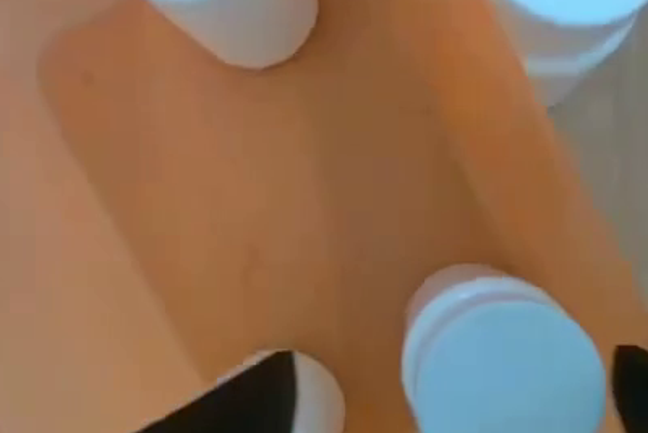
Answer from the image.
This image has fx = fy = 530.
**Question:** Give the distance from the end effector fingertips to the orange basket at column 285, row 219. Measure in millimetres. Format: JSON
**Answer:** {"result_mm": 81}

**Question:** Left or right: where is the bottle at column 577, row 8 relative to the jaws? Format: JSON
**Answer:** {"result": "right"}

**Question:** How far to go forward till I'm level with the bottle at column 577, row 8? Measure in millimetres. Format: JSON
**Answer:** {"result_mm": 7}

